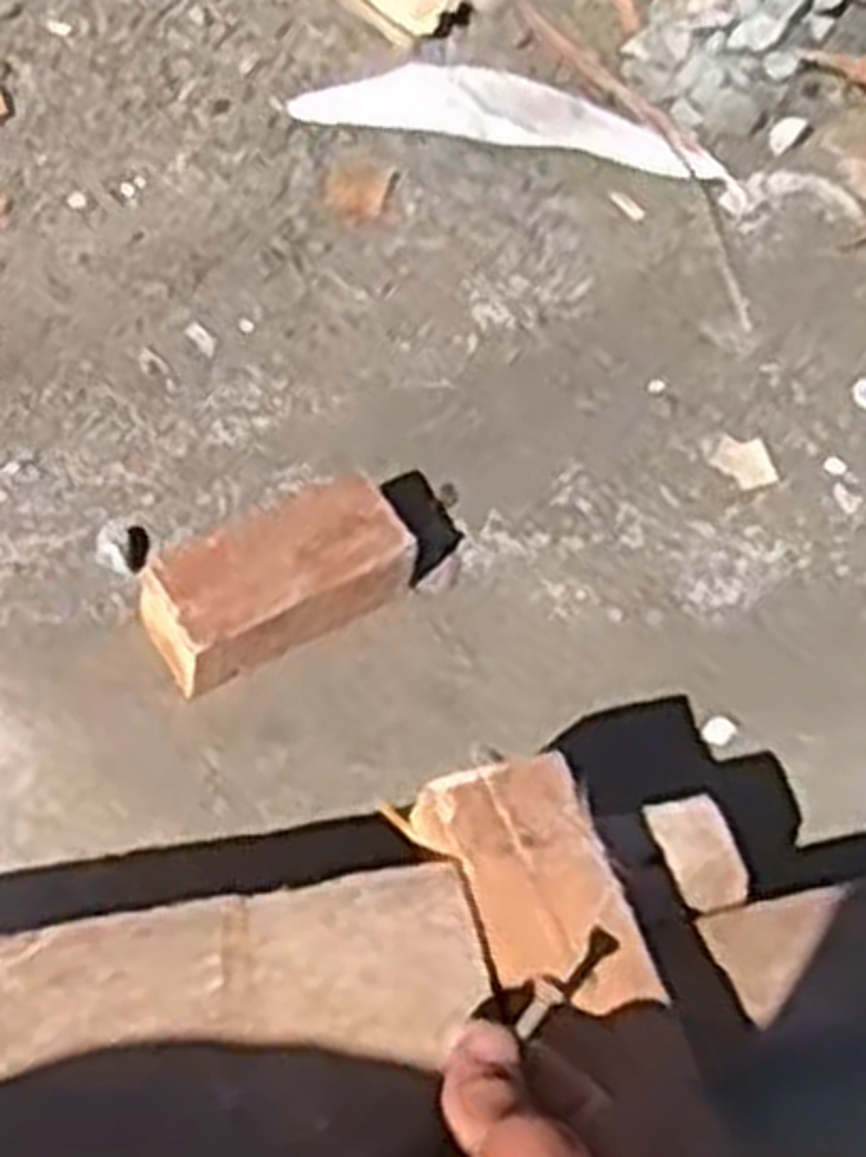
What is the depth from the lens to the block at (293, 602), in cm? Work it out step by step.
Edge pixels: (149, 639), (401, 516)
Physical size across the view: about 11.3 cm
Size in the image = sqrt((401 - 149)^2 + (639 - 516)^2) = 280 px
Focal length: about 1670 px
Distance = focal length * physical size / size in the image = 1670 * 11.3 / 280 = 67.4 cm
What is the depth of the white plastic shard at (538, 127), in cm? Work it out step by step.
Edge pixels: (287, 102), (725, 170)
Physical size across the view: about 22.9 cm
Size in the image = sqrt((725 - 287)^2 + (170 - 102)^2) = 443 px
Distance = focal length * physical size / size in the image = 1670 * 22.9 / 443 = 86.3 cm
